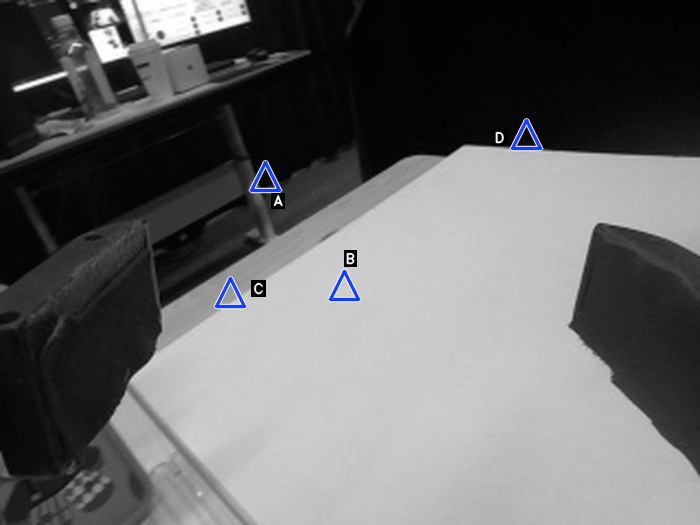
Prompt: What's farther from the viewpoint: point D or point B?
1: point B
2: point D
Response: 2

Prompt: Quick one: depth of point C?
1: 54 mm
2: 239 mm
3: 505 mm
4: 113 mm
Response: 3

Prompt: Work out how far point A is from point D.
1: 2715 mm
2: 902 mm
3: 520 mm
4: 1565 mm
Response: 4

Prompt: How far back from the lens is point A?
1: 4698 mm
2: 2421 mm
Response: 2

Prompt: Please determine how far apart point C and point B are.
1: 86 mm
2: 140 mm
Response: 2

